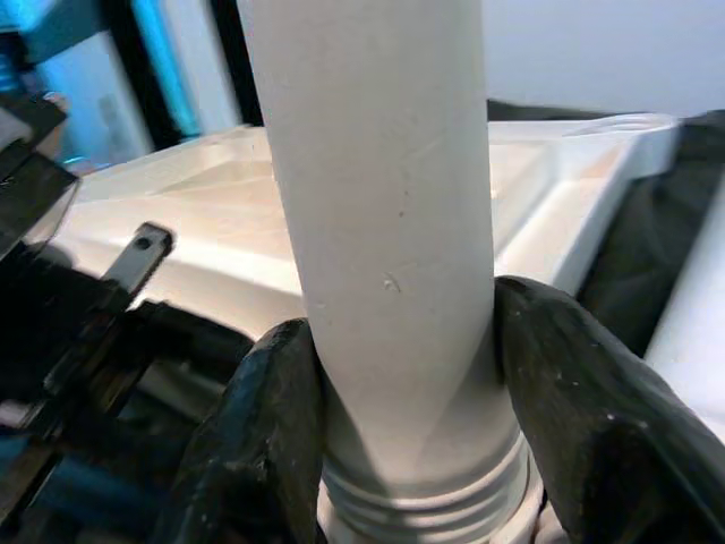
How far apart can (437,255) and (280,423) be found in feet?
0.11

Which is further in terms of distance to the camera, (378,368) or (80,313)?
(80,313)

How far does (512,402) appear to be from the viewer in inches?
3.33

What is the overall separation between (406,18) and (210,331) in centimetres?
12.4

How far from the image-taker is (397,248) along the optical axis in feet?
0.24

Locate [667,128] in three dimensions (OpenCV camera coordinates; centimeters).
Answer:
(25.9, -11.8, 38.9)

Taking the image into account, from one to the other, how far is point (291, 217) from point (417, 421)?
43 mm

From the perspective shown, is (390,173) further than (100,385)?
No

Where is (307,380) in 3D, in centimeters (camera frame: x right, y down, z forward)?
(-0.9, 1.9, 7.9)

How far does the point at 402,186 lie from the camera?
7.0cm

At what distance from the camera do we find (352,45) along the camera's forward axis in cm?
6.3

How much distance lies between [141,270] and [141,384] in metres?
0.04

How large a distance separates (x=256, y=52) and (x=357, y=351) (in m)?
0.05

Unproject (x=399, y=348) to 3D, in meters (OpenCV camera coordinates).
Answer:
(0.006, 0.014, 0.078)

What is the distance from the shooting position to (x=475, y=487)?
0.293 feet

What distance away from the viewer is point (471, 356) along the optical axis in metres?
0.08

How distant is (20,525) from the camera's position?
117mm

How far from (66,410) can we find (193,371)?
0.123 ft

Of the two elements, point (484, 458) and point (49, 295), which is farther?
point (49, 295)

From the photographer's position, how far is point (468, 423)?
87mm

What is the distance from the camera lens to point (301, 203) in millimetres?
74
